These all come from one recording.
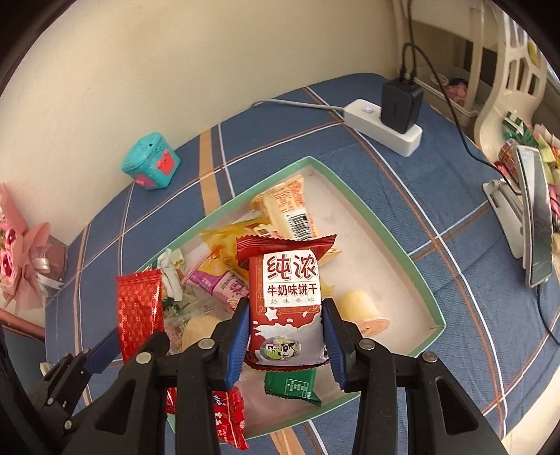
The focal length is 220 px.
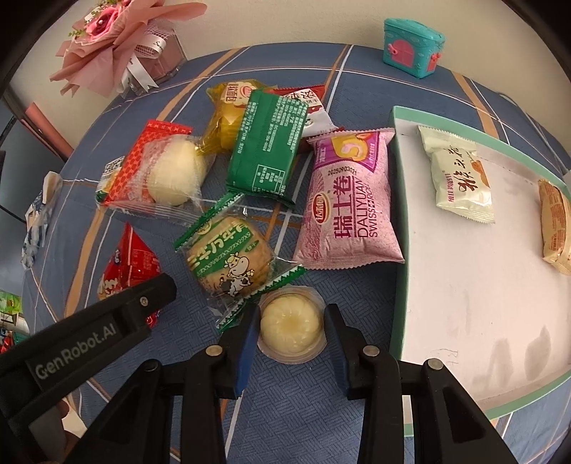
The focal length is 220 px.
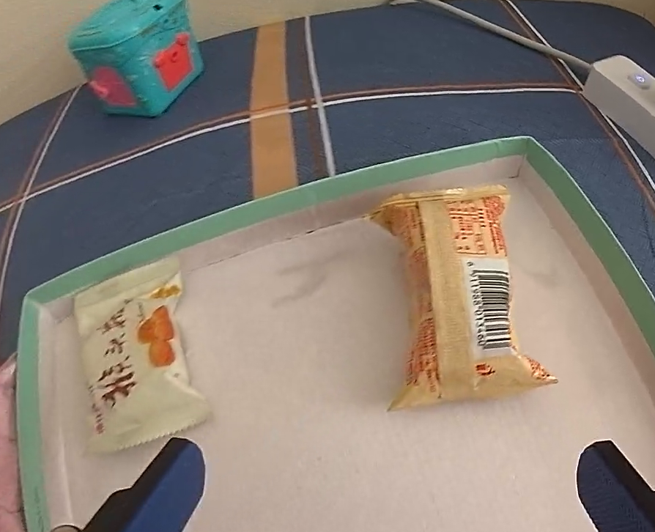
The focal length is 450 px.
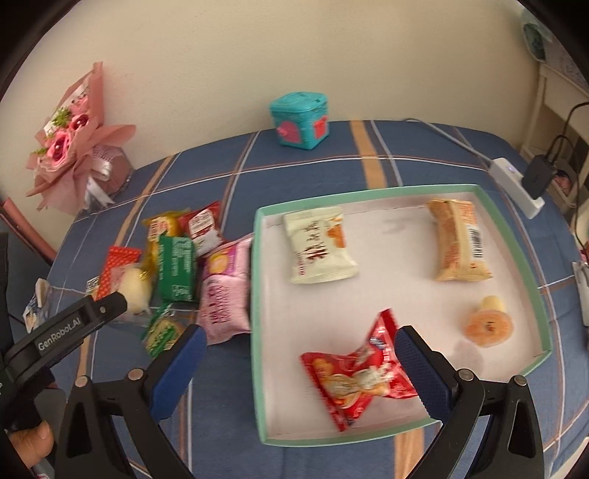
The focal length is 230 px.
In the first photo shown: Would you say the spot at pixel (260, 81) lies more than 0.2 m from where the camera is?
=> yep
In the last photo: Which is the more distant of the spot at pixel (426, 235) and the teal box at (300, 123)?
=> teal box at (300, 123)
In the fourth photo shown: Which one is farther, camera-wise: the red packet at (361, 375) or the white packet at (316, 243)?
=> white packet
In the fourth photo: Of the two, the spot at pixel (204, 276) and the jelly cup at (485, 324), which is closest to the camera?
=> jelly cup at (485, 324)
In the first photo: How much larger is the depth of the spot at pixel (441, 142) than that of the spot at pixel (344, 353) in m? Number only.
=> 0.162
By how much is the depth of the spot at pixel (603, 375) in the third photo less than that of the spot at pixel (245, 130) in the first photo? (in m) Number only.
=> 0.167
